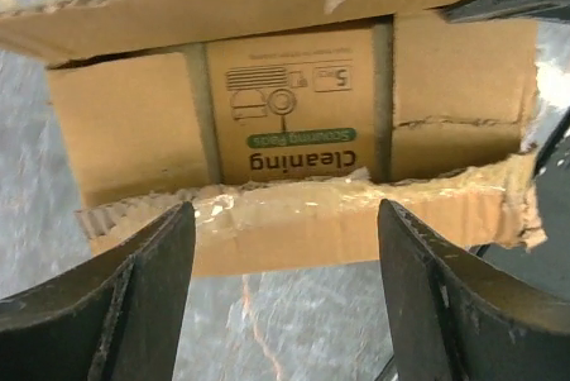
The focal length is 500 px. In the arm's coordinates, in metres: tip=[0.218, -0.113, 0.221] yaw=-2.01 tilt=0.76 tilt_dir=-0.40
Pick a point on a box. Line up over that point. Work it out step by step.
Box: pixel (209, 91)
Where the gripper would land: (292, 176)
Error right in the picture ≈ -0.039 m
Error up in the picture ≈ 0.037 m
Picture right, in the arm's axes = (cos(yaw), sin(yaw)) = (cos(-2.01), sin(-2.01)) = (-0.425, -0.905)
Picture up, in the arm's axes = (-sin(yaw), cos(yaw)) = (0.905, -0.425)
Move = error right × picture right + error up × picture up = -0.039 × (-0.425, -0.905) + 0.037 × (0.905, -0.425) = (0.050, 0.020) m
Goal = tip + move = (0.218, -0.113) + (0.050, 0.020) = (0.268, -0.093) m
Distance to move = √(0.050² + 0.020²) = 0.054 m
Already lined up (within 0.02 m)? 0.054 ≥ 0.02, so no
